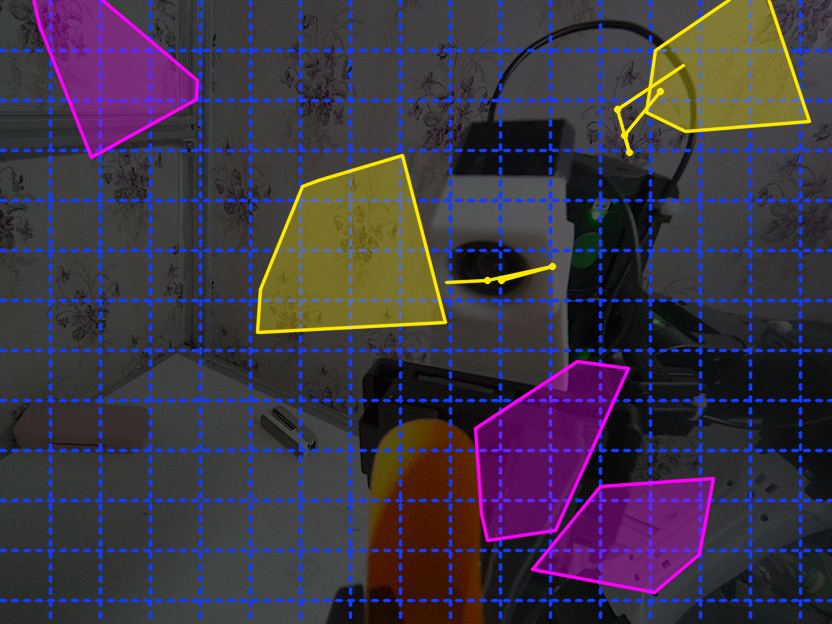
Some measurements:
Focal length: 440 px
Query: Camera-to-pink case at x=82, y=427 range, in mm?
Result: 629 millimeters
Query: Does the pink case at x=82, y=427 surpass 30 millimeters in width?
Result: yep
